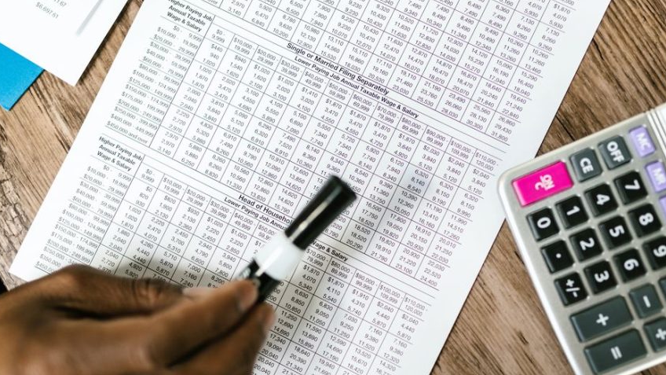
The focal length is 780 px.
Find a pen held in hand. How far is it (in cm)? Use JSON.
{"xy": [297, 237], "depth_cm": 34.7}
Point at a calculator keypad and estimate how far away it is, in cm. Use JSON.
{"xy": [621, 253], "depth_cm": 36.4}
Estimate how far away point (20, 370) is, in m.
0.328
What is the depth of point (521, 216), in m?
0.369
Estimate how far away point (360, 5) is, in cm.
40.0
